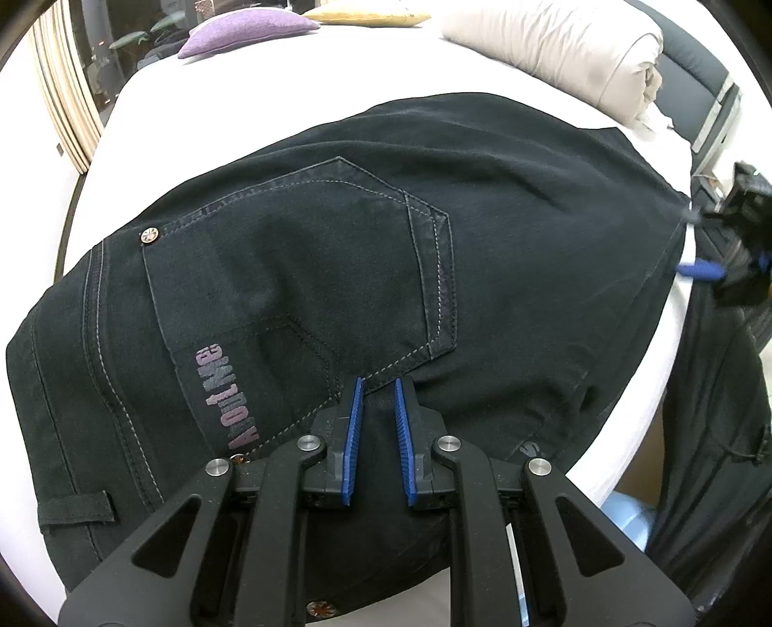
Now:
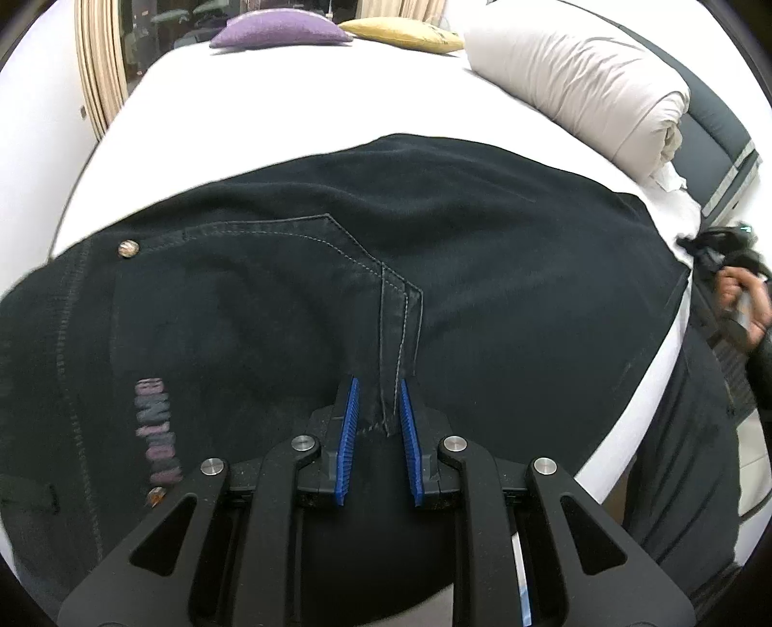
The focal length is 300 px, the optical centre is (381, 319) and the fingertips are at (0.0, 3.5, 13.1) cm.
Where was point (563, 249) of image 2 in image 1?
[570, 182]
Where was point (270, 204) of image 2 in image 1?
[282, 164]
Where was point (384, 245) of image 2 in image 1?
[402, 175]
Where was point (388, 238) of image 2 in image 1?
[404, 169]
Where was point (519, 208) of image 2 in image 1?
[521, 146]
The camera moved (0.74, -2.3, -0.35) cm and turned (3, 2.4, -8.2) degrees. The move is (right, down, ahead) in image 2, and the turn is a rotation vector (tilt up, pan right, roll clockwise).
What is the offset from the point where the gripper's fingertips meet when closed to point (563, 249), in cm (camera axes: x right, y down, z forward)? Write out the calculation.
In image 1: (570, 182)
Lens distortion: too large to triangulate
Depth by eye ≈ 18.3 cm
Right of the camera ≈ 13.2 cm
Down from the camera ≈ -5.0 cm
Offset = (right, down, depth) - fingertips = (13.2, -5.0, 18.3) - (0.0, 3.5, 13.1) = (13.2, -8.5, 5.2) cm
Between the fingers? no
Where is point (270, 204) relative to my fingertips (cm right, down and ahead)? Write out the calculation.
In image 1: (282, 164)
Lens distortion: too large to triangulate
Depth by eye ≈ 13.6 cm
Right of the camera ≈ -5.6 cm
Down from the camera ≈ -5.8 cm
Offset = (right, down, depth) - fingertips = (-5.6, -5.8, 13.6) - (0.0, 3.5, 13.1) = (-5.6, -9.3, 0.5) cm
Between the fingers? no
